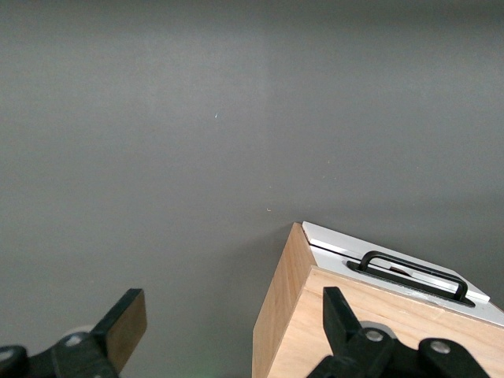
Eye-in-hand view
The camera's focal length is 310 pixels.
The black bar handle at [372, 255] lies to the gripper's right.
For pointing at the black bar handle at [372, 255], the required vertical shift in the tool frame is down.
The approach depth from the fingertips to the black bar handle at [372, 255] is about 27.6 cm.
